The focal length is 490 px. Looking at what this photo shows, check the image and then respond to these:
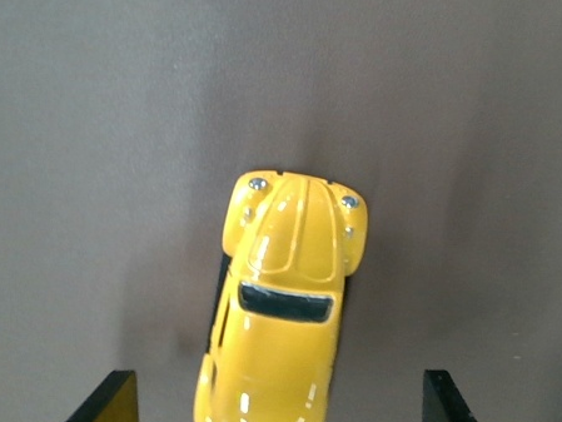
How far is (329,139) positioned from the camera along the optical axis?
17.4cm

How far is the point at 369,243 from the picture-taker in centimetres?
18.1

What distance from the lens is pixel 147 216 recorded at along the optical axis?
17.8cm

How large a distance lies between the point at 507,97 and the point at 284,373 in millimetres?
125

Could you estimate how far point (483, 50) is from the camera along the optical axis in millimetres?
169

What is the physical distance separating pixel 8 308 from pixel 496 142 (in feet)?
0.620

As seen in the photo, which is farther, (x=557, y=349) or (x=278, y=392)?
(x=557, y=349)

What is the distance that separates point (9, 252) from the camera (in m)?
0.179

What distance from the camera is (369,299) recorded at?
0.184m

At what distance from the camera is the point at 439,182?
0.177 m

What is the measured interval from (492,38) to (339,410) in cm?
15.2

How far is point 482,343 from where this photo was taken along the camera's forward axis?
187mm

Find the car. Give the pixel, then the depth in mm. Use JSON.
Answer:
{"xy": [279, 317], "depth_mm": 152}

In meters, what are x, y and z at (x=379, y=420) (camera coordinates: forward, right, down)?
(0.192, 0.039, 0.083)

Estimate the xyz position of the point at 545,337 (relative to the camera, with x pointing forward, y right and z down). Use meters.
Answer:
(0.187, 0.105, 0.050)

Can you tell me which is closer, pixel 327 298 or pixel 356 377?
pixel 327 298

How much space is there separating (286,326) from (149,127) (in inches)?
3.28
